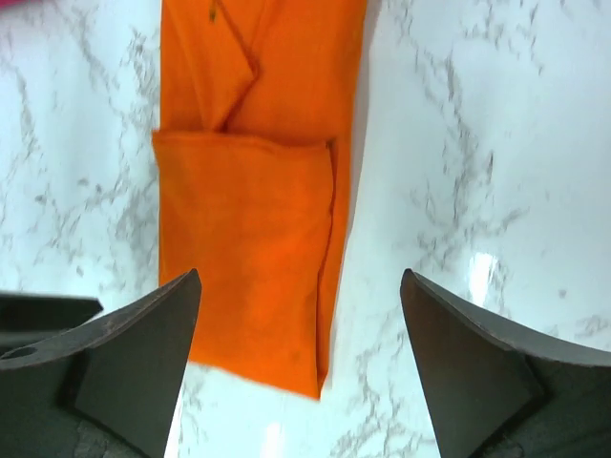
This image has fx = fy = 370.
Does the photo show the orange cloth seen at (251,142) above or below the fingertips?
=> Above.
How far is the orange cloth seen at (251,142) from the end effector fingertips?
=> About 15.4 centimetres.
